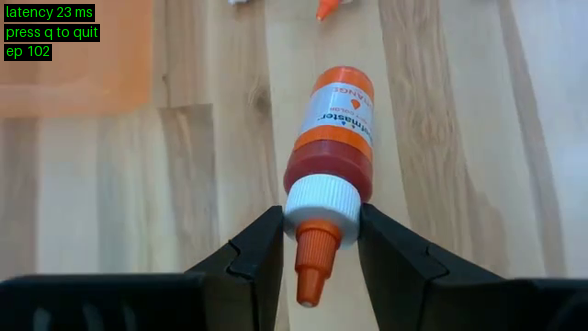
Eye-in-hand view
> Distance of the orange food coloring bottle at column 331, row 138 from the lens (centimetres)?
around 11.0cm
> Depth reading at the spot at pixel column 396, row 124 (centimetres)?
around 21.7cm
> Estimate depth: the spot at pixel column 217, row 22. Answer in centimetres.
around 22.8cm
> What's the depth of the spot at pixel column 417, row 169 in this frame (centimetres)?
around 21.2cm
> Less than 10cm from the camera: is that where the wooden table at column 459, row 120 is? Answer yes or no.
no
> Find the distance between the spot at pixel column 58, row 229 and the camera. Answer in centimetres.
around 21.0cm
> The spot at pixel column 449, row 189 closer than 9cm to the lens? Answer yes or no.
no
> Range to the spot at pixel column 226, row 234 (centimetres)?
around 20.8cm
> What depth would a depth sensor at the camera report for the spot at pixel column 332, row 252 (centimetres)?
around 9.2cm
